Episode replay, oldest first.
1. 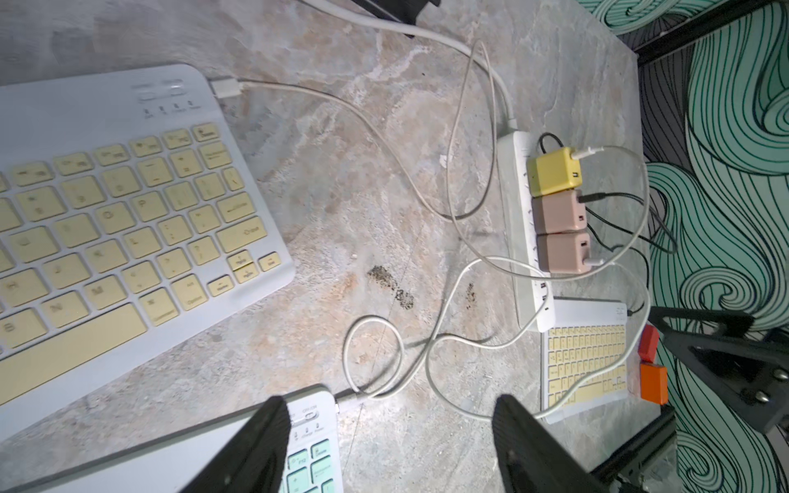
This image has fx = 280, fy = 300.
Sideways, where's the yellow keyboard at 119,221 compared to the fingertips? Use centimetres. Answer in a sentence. Laterally, the yellow keyboard at 119,221 lies away from the gripper tips by 16cm to the left.
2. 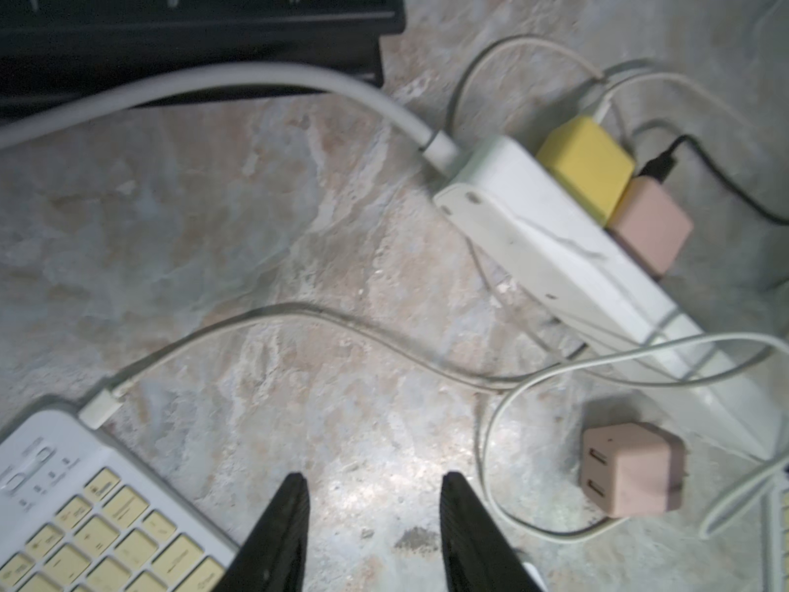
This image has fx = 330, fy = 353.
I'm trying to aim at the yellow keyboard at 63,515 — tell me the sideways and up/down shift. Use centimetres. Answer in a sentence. The horizontal and vertical correction to target the yellow keyboard at 63,515 is 14cm to the left and 7cm down.
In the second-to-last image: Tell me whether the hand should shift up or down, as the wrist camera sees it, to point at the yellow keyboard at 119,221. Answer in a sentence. To be aimed dead at the yellow keyboard at 119,221, I should move in my camera view up.
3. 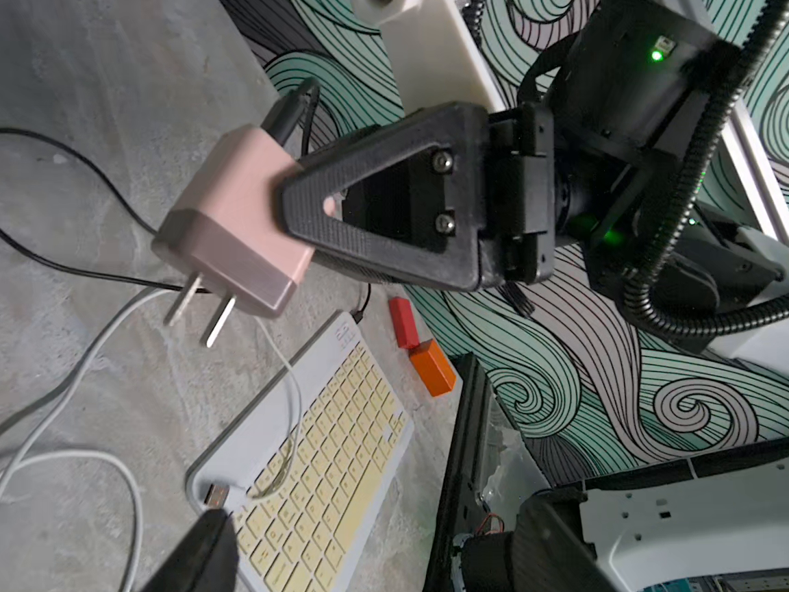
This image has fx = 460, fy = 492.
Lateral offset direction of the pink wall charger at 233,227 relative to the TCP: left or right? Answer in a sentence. To bring the tool in line with the pink wall charger at 233,227, nudge it left.
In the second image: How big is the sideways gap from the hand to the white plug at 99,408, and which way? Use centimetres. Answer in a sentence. For the fingers to line up with the white plug at 99,408, the hand should shift 13cm to the left.
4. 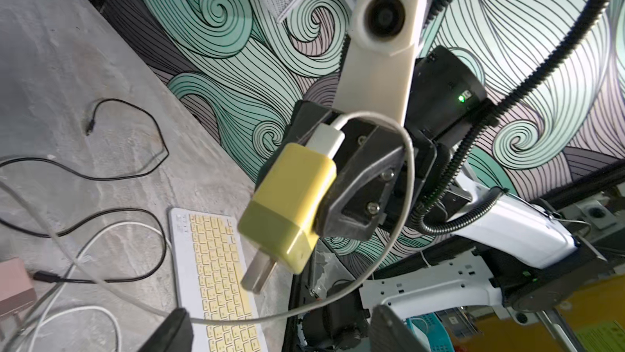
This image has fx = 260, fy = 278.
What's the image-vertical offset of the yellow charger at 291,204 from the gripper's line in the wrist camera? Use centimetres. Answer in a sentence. In the end effector frame, the vertical misalignment between the approach axis and the yellow charger at 291,204 is 3cm up.
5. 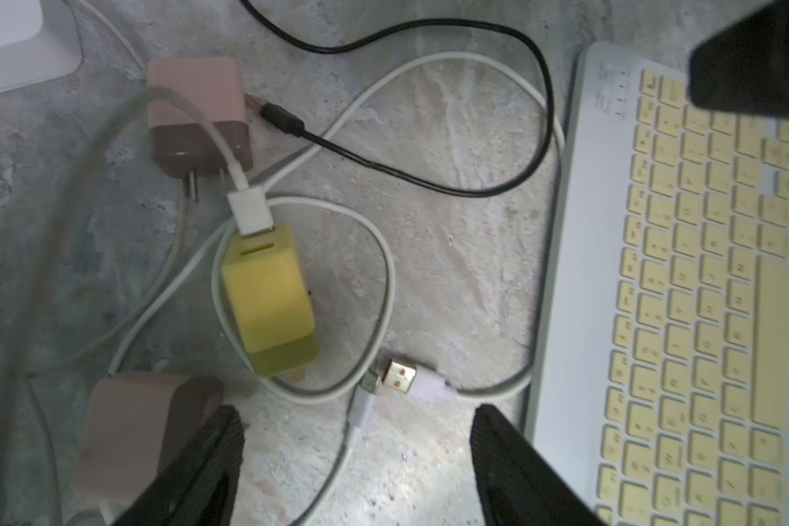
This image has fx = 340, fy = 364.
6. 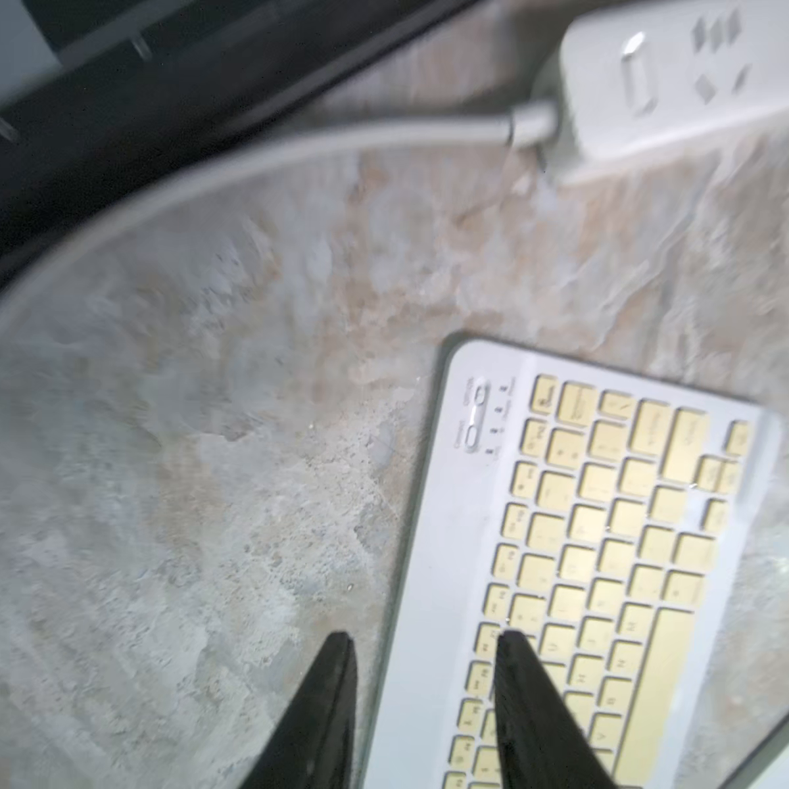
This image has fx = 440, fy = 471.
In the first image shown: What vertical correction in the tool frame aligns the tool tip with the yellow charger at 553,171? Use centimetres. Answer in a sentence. For the arm to point straight at the yellow charger at 553,171, its up/down shift in the gripper's own frame is 2cm up.
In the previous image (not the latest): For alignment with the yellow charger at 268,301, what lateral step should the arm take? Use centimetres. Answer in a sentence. In the left-right direction, the yellow charger at 268,301 is displaced from the claw by 3cm to the left.
